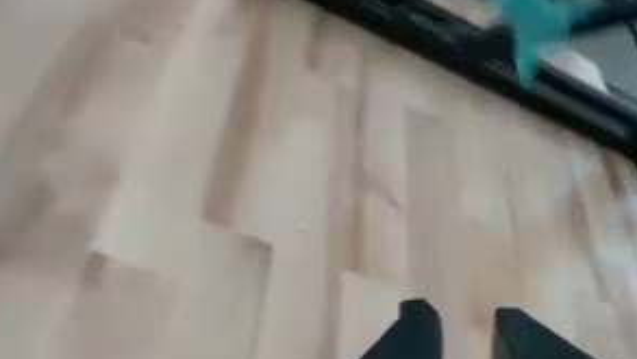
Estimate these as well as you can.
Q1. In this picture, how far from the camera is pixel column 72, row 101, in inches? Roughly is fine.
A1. Roughly 17 inches

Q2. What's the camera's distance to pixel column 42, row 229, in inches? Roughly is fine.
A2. Roughly 14 inches

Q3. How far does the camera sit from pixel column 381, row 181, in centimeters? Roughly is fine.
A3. Roughly 52 centimeters

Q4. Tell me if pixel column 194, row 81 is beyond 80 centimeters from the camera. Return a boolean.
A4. False

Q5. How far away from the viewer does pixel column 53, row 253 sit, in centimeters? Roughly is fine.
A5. Roughly 36 centimeters

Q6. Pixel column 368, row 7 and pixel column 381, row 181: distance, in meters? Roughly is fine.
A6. Roughly 0.21 meters

